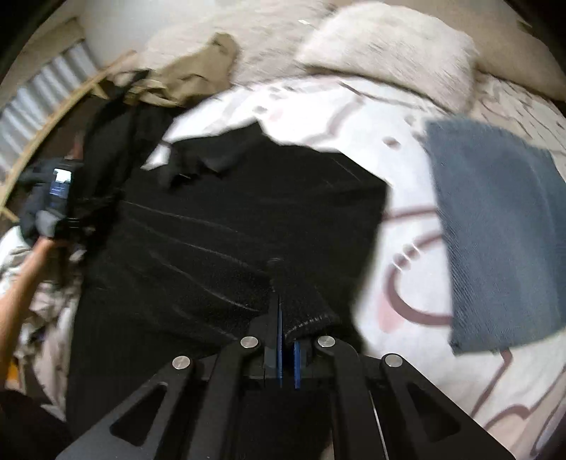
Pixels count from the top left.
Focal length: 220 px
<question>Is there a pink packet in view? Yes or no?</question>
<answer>No.</answer>
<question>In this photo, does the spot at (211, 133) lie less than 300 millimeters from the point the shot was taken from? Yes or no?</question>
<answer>No.</answer>
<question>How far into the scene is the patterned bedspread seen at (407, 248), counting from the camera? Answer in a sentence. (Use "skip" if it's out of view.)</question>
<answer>It's roughly 175 millimeters from the lens.</answer>
